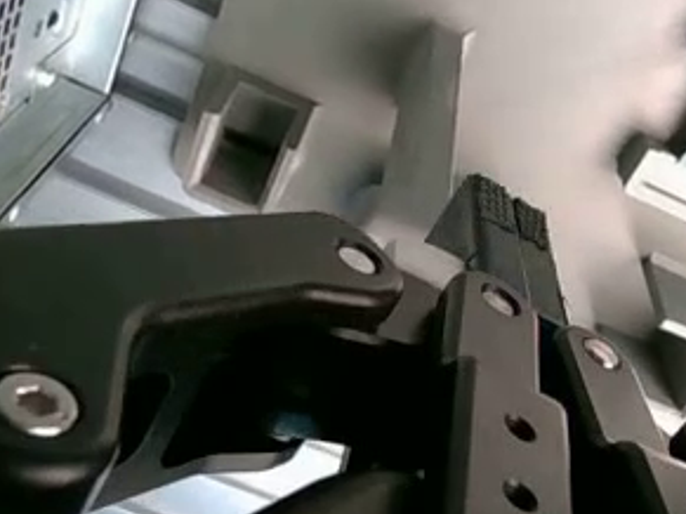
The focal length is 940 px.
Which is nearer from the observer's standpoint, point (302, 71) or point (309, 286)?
point (309, 286)

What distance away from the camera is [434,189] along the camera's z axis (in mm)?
210

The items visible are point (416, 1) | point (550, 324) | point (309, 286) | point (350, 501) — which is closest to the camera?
point (350, 501)

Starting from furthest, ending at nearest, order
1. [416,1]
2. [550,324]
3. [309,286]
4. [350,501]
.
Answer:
[416,1]
[550,324]
[309,286]
[350,501]

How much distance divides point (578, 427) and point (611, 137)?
0.223 meters

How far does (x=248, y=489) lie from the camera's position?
0.437 metres

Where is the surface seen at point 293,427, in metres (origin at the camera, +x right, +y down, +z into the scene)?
(-0.006, 0.021, 0.113)

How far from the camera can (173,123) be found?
1.124 feet

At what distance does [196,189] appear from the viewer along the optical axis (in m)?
0.304

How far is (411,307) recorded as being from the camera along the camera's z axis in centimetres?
12.4

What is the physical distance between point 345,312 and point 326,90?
221 millimetres

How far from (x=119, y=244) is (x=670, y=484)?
65mm

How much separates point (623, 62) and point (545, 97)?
27 millimetres

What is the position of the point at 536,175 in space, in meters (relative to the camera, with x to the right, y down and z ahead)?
(0.068, -0.028, 0.328)

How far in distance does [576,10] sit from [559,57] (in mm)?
16

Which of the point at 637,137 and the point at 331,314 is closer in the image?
the point at 331,314

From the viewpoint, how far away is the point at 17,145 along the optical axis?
0.279 meters

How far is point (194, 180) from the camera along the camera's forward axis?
302 mm

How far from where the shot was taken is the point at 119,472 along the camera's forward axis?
0.317ft

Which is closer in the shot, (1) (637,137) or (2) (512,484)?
(2) (512,484)

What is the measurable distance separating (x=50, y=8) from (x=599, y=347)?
8.25 inches

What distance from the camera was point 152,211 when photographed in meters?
0.362

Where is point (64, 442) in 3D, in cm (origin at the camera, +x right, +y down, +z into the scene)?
(-2.1, 1.4, 7.2)
